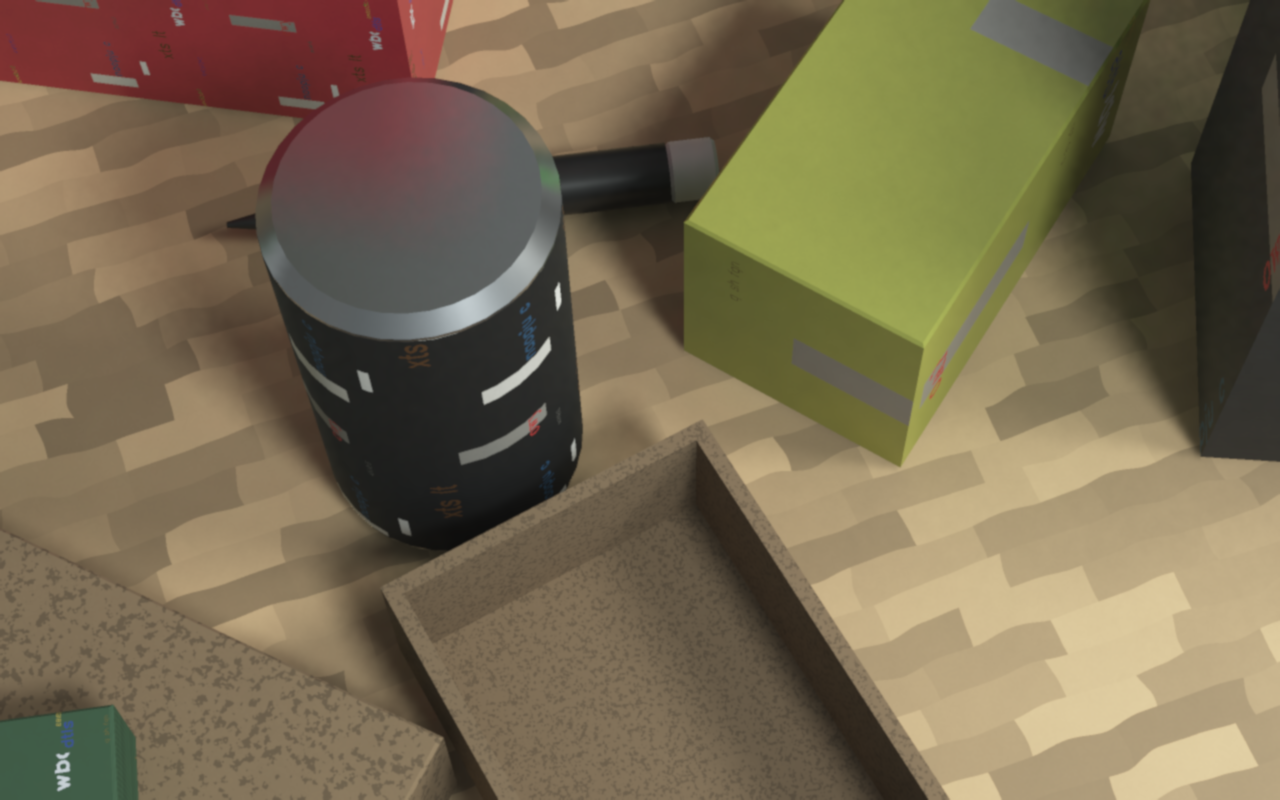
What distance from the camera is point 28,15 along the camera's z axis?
0.621m

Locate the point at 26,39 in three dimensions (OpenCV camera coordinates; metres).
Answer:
(-0.168, -0.099, 0.632)

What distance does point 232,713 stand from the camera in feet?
1.735

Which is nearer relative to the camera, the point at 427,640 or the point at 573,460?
the point at 427,640

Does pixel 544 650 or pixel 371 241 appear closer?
pixel 371 241

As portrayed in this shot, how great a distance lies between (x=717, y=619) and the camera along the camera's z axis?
22.59 inches

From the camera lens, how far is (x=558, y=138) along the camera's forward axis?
2.107ft

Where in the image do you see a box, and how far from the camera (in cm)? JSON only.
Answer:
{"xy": [898, 201], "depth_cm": 55.3}

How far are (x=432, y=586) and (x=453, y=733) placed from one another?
3.5 cm

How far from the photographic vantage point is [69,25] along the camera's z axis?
62.2 cm

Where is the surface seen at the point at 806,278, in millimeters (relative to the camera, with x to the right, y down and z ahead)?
(39, -29, 543)

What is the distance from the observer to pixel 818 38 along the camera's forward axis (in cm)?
57.4

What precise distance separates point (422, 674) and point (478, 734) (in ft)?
0.100

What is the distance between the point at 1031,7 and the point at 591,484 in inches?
6.46

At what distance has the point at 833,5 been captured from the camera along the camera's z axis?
66.1cm

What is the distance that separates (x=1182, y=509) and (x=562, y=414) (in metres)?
0.163

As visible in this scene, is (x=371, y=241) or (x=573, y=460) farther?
(x=573, y=460)

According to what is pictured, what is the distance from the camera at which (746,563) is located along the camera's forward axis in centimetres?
56.7
